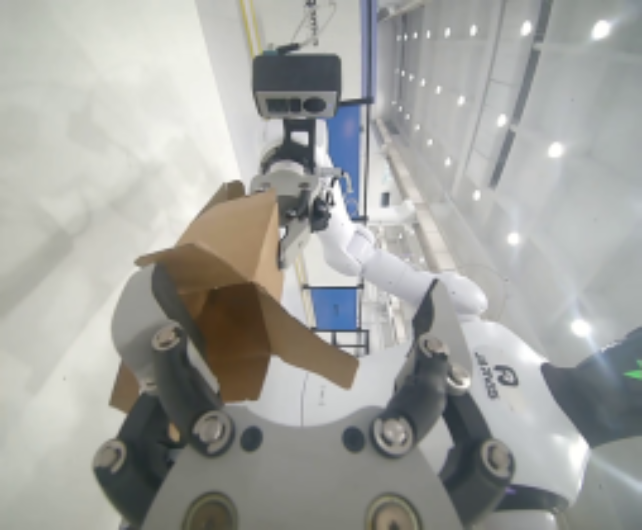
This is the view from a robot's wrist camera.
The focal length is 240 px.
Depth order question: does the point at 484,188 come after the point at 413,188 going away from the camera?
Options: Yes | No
No
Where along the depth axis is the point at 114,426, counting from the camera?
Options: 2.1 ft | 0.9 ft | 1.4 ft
0.9 ft
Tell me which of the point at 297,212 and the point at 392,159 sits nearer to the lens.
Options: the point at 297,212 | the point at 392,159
the point at 297,212
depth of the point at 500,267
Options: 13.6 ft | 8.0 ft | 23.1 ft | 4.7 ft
13.6 ft
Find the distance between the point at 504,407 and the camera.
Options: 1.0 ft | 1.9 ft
1.0 ft
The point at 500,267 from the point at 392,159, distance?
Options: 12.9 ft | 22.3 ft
12.9 ft
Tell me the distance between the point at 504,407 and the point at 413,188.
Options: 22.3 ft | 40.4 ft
22.3 ft
